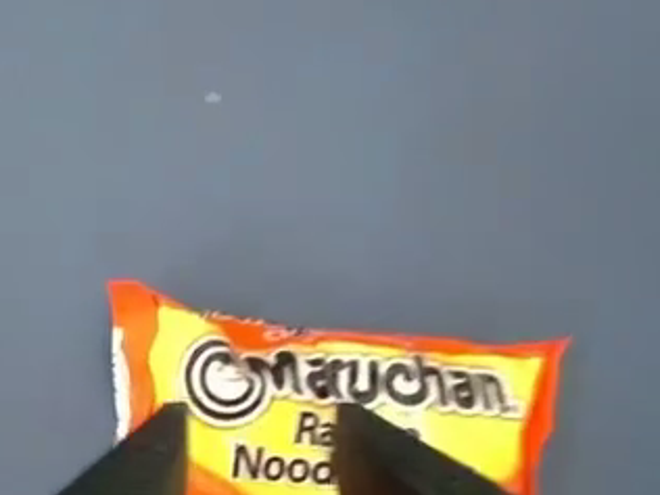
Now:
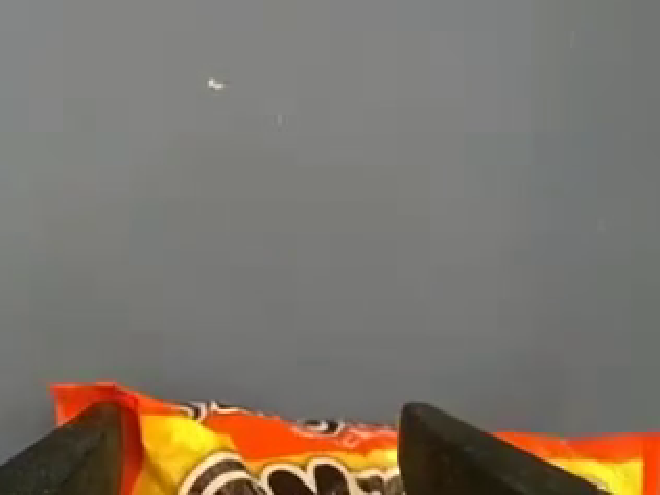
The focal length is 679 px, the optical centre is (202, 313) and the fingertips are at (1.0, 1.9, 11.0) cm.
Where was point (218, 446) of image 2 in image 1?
[212, 331]
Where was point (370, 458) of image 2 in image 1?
[318, 347]
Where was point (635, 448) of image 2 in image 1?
[539, 350]
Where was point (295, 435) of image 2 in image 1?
[267, 336]
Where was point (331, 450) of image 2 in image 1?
[290, 343]
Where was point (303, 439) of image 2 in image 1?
[272, 338]
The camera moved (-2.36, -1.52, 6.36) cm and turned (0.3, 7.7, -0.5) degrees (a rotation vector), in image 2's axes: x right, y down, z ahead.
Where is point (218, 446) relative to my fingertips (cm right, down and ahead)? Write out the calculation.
In image 1: (212, 331)
Lens distortion: small
Corrected for the turn = (212, 331) rotated by (-0.3, -7.7, 0.5) degrees = (120, 334)
Disparity in y = 334 − 446 = -112 px
Pixels from centre = 334 − 313 = 21 px
Depth = (focal length × move down − pixels from centre × move ahead) / disparity = (679 × (-1.52) − 21 × 6.36) / (-112) = (-1032.08 − 133.56) / (-112) = -1165.64 / (-112) = 10.4 cm
Right of the camera = (x − centre x) × depth / focal length = (218 − 202) × 10.4 / 679 = 0.2 cm
Down from the camera = (y − centre y) × depth / focal length = (446 − 313) × 10.4 / 679 = 2.0 cm
From the fingertips = (right, down, depth) − fingertips = (0.2, 2.0, 10.4) − (1.0, 1.9, 11.0) = (-0.8, 0.1, -0.6) cm
Would the fingertips close on that exact spot? yes
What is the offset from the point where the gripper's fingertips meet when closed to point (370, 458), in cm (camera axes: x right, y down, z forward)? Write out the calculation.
In image 1: (318, 347)
Lens distortion: small
Corrected for the turn = (318, 347) rotated by (-0.3, -7.7, 0.5) degrees = (225, 351)
Disparity in x = 225 − 370 = -145 px
Pixels from centre = 225 − 202 = 23 px
Depth = (focal length × move right − pixels from centre × move ahead) / disparity = (679 × (-2.36) − 23 × 6.36) / (-145) = (-1602.44 − 146.28) / (-145) = -1748.72 / (-145) = 12.1 cm
Right of the camera = (x − centre x) × depth / focal length = (370 − 202) × 12.1 / 679 = 3.0 cm
Down from the camera = (y − centre y) × depth / focal length = (458 − 313) × 12.1 / 679 = 2.6 cm
From the fingertips = (right, down, depth) − fingertips = (3.0, 2.6, 12.1) − (1.0, 1.9, 11.0) = (2.0, 0.7, 1.1) cm
Would the fingertips close on that exact spot? maybe
